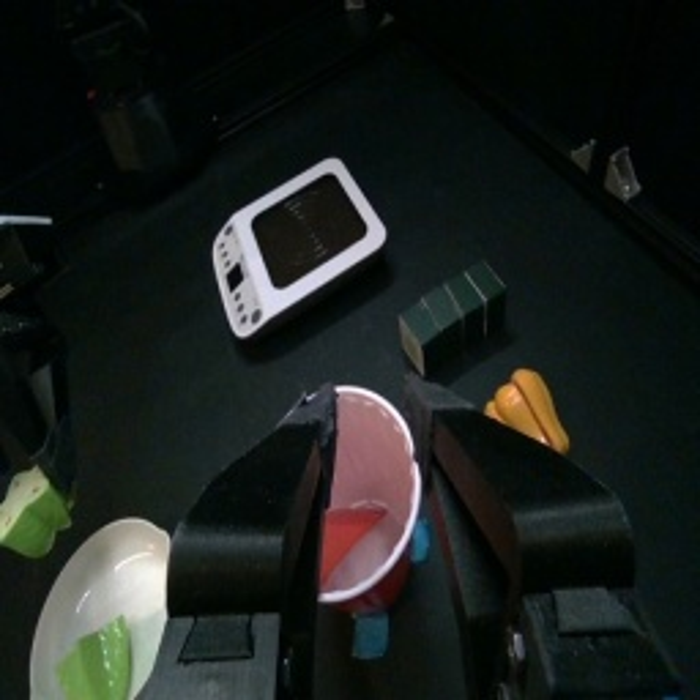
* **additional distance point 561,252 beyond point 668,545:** 154 millimeters
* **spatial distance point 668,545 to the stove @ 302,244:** 402 millimeters
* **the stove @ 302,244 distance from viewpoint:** 508 millimeters
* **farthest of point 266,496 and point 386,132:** point 386,132
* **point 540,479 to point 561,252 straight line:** 435 millimeters
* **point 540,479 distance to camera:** 81 millimeters
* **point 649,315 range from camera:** 400 millimeters
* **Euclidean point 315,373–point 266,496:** 366 millimeters
